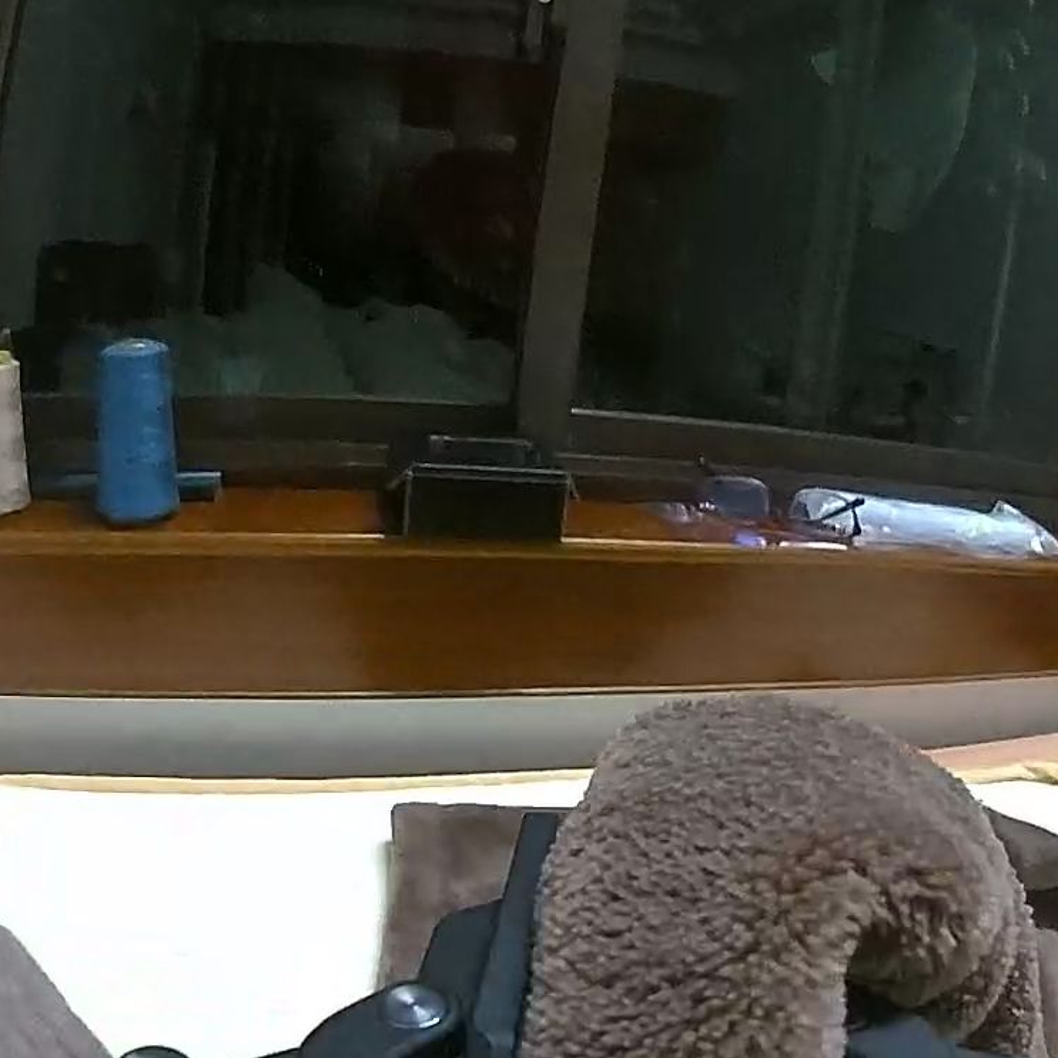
how far away is the small black box at (466,488) from the camera in this shot 56.7 cm.
Before I go further, how long is the small black box at (466,488)? 11.9 cm.
At what distance from the camera does the brown fleece garment at (752,854) appear? 8.1 cm.
